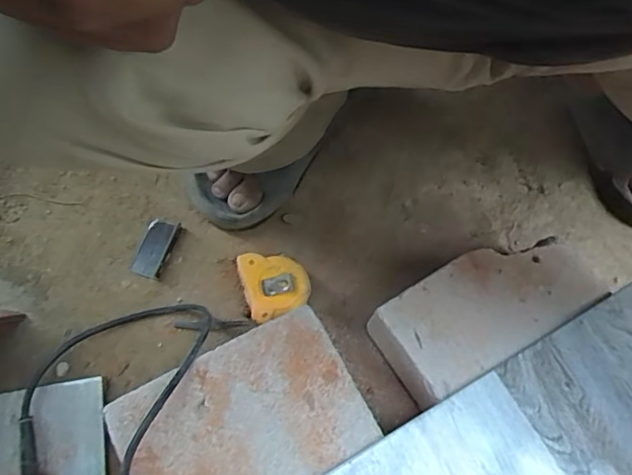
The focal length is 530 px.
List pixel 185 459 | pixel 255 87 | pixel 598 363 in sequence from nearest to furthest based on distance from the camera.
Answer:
1. pixel 255 87
2. pixel 185 459
3. pixel 598 363

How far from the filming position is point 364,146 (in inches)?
25.17

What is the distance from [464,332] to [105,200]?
0.41 metres

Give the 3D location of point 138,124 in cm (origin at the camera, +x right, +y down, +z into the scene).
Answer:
(-7.6, -4.8, 22.5)

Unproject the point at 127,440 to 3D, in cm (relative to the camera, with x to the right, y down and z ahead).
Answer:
(-15.4, 16.5, 43.3)

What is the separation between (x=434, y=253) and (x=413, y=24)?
389 millimetres

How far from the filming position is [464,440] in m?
0.44

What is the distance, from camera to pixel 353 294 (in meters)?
0.57

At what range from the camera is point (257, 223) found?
0.58 metres

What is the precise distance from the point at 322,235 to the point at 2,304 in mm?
343

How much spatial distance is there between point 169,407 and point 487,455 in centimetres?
26.1

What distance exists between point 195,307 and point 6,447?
0.21m

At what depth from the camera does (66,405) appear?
1.639 ft

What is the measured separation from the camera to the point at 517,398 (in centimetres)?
45.7

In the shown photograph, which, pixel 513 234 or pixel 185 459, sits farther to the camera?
pixel 513 234

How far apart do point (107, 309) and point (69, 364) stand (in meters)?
0.06

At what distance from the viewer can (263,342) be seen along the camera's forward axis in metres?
0.47

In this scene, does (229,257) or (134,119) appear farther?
(229,257)

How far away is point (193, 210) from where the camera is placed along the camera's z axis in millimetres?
586

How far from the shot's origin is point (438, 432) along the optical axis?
44.4 cm

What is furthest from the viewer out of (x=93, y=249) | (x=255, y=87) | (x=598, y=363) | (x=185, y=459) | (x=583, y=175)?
(x=583, y=175)

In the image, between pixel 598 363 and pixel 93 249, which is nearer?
pixel 598 363

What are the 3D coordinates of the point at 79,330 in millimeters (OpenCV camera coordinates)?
(-242, 95, 536)
